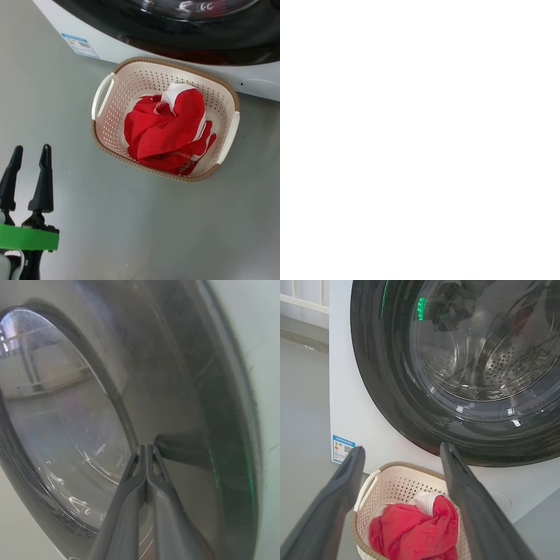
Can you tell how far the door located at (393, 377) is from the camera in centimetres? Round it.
around 34 centimeters
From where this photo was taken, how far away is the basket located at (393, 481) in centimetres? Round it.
around 49 centimeters
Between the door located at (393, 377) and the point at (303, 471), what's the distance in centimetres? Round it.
around 40 centimeters
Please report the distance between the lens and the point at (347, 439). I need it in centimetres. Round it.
around 48 centimeters
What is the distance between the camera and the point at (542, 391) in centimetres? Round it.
around 34 centimeters
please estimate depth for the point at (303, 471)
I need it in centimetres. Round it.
around 51 centimeters
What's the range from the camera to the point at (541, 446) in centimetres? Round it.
around 34 centimeters
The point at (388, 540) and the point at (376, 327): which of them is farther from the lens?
the point at (388, 540)
